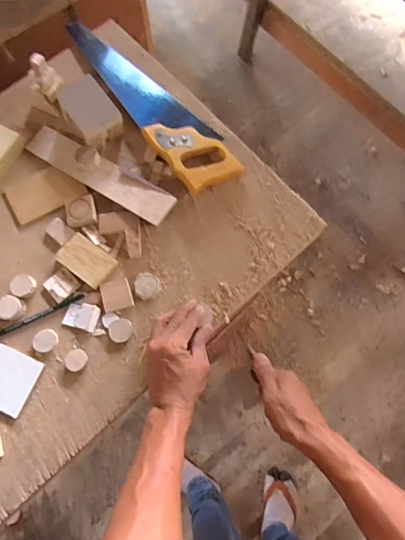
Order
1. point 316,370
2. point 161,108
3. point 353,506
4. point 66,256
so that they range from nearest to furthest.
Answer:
point 353,506 < point 66,256 < point 161,108 < point 316,370

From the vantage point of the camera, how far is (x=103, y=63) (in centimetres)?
65.7

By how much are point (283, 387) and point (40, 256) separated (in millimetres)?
385

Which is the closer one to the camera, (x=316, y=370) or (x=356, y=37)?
(x=316, y=370)

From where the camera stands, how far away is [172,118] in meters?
0.639

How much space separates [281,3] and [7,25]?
1.286 metres

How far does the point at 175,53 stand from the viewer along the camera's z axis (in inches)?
62.40

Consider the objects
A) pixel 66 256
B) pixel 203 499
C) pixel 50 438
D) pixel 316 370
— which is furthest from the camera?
pixel 316 370

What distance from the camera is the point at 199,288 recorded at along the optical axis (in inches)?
22.45

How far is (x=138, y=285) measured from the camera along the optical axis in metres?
0.567

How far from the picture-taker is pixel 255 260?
58.2 centimetres

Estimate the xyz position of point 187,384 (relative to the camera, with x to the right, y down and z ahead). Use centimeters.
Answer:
(-1.8, 14.1, 48.6)

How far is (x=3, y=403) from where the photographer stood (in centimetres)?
52.0

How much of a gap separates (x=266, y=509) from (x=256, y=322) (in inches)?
21.33

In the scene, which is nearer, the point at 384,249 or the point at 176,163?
the point at 176,163

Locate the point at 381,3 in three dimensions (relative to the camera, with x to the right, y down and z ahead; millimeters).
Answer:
(760, -1130, 1683)

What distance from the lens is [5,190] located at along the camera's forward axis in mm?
599

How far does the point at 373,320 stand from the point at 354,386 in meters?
0.229

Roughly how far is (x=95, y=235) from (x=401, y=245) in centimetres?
117.6

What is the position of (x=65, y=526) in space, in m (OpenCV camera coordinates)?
(-0.394, 0.740, 1.143)

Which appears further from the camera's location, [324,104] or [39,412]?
[324,104]

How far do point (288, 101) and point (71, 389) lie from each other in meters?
1.376

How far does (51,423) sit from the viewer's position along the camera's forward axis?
51.9cm
